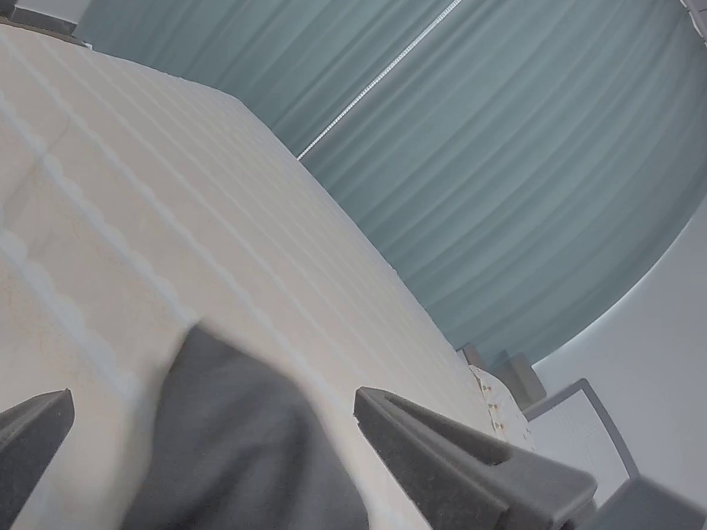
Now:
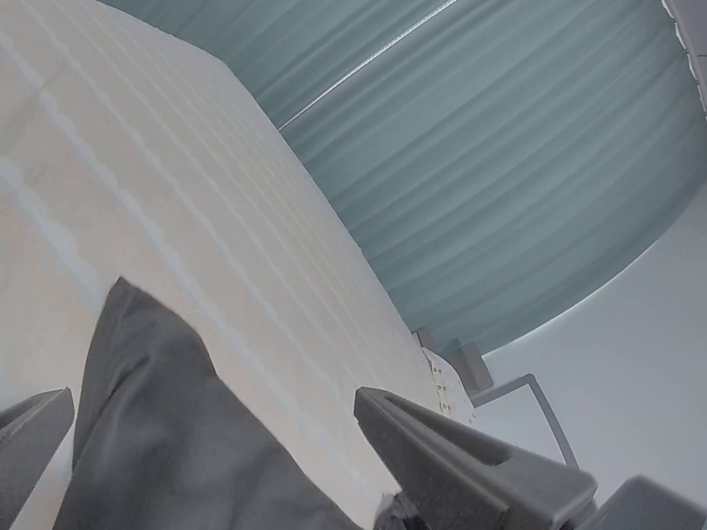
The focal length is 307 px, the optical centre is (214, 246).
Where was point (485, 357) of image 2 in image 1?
[535, 367]
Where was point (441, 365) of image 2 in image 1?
[490, 381]
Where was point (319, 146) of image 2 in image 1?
[342, 169]
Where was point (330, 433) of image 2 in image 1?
[371, 482]
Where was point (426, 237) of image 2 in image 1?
[462, 250]
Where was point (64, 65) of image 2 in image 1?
[69, 125]
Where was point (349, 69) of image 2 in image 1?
[362, 88]
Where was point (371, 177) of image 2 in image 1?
[398, 195]
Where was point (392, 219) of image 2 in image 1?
[424, 235]
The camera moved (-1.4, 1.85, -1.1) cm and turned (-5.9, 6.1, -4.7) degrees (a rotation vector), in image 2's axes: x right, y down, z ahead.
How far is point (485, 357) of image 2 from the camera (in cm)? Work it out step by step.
In image 1: (535, 367)
Lens distortion: too large to triangulate
Depth by eye ≈ 132.6 cm
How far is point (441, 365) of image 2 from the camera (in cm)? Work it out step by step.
In image 1: (490, 381)
Lens distortion: too large to triangulate
Depth by eye ≈ 110.1 cm
